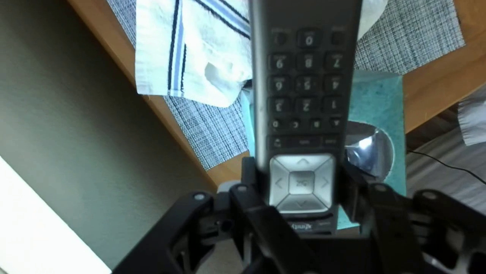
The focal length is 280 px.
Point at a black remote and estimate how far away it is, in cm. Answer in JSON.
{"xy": [304, 29], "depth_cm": 11.9}
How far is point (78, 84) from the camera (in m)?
0.29
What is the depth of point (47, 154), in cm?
23.7
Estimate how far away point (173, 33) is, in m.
0.28
